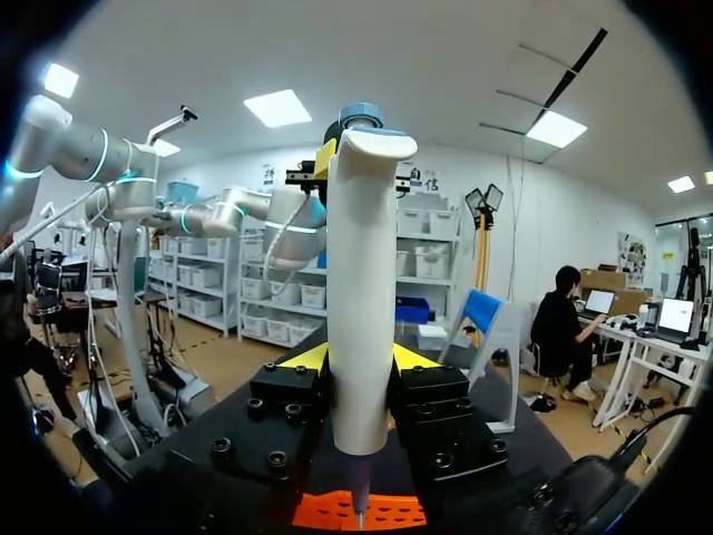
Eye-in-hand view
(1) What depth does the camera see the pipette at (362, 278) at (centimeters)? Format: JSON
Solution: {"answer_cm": 11}
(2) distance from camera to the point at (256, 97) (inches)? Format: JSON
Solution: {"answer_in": 70}
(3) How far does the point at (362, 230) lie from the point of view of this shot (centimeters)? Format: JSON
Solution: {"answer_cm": 10}
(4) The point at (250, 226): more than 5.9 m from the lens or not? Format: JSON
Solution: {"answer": false}
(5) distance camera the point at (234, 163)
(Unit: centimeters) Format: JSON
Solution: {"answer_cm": 313}
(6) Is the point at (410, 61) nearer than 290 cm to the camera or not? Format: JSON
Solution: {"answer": true}
